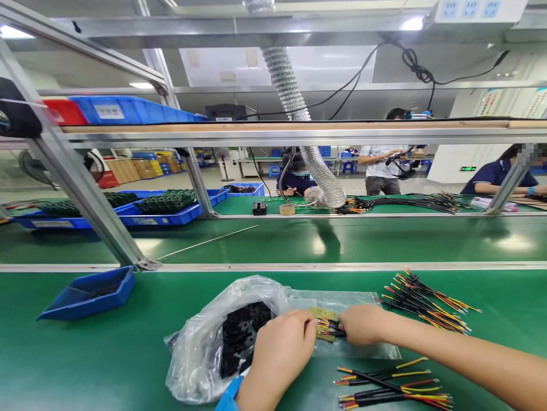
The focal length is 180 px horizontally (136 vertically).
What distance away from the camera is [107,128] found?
462 mm

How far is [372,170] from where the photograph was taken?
1.665 m

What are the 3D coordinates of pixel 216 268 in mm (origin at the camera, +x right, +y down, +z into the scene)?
(-171, 261, 609)

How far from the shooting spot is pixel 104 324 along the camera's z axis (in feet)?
1.683

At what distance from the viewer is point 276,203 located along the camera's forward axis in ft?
4.221

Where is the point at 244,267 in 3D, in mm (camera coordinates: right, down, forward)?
(-83, 257, 587)

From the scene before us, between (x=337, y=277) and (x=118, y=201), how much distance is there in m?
1.398

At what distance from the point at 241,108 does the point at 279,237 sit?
0.625 meters

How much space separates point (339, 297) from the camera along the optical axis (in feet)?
1.393

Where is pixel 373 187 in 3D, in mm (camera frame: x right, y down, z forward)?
(1029, -246, 1707)

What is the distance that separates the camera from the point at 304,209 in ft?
3.399

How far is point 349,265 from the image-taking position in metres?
0.539

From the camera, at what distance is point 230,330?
0.381 metres

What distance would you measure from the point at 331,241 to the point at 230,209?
2.614 ft

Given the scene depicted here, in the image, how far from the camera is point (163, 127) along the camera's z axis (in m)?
0.436
